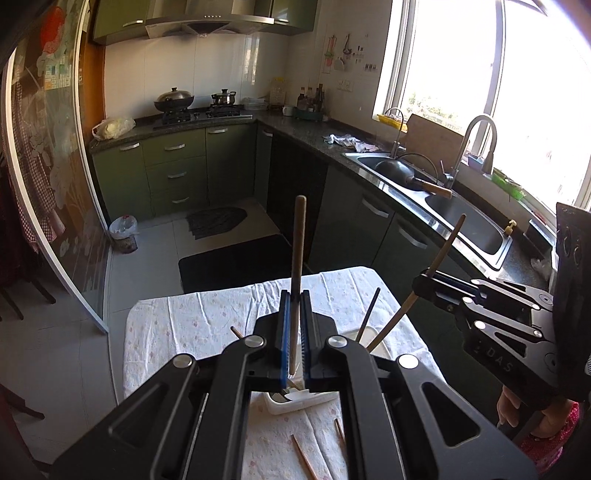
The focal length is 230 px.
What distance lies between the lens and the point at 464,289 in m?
0.14

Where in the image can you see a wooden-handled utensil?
(297, 258)

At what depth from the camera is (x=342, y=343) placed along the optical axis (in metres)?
0.08

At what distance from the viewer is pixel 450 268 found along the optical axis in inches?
22.13

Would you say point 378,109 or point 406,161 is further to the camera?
point 378,109

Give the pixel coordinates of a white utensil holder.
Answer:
[297,404]

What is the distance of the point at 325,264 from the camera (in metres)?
1.23

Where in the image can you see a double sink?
(465,218)

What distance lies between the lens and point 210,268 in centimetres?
140.6

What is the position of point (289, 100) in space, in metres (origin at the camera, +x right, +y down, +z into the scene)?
(-0.040, -1.345, 1.860)

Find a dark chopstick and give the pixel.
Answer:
(368, 314)

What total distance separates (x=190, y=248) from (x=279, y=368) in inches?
63.97

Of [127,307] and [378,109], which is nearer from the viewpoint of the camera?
[127,307]

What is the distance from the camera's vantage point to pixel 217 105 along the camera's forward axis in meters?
1.51

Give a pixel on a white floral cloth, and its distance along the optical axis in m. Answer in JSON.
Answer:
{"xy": [207, 324], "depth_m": 0.388}

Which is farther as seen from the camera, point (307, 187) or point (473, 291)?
point (307, 187)

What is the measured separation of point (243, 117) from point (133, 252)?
4.264 ft

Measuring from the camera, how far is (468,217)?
798mm

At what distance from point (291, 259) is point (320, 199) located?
0.56 m

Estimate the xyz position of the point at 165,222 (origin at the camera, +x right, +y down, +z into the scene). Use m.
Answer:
(-1.072, -0.161, 1.690)

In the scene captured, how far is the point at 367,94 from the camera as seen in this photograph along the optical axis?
124.7 centimetres

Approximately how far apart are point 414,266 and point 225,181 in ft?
5.02
